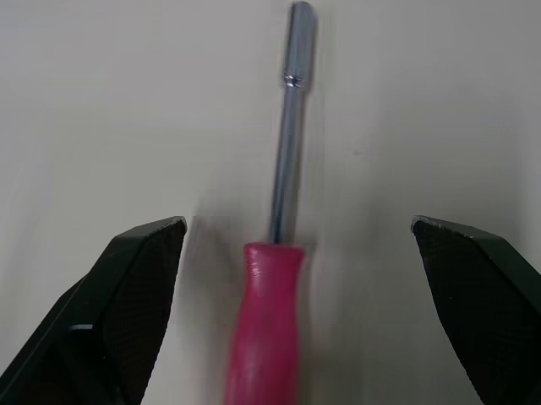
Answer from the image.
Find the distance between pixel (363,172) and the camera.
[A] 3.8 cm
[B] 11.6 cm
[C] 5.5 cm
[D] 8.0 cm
[B]

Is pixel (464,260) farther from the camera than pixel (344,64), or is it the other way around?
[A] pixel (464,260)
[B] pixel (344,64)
[B]

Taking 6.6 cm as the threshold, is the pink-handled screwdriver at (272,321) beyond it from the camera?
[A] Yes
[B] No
[A]

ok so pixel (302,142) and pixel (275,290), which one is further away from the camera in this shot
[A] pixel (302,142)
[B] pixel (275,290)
[A]

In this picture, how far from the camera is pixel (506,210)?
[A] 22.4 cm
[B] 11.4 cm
[B]

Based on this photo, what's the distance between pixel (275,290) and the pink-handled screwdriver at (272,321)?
0.8 cm

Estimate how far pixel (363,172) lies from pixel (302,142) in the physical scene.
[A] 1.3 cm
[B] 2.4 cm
[B]

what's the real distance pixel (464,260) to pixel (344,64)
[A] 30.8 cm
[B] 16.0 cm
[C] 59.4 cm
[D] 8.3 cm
[D]

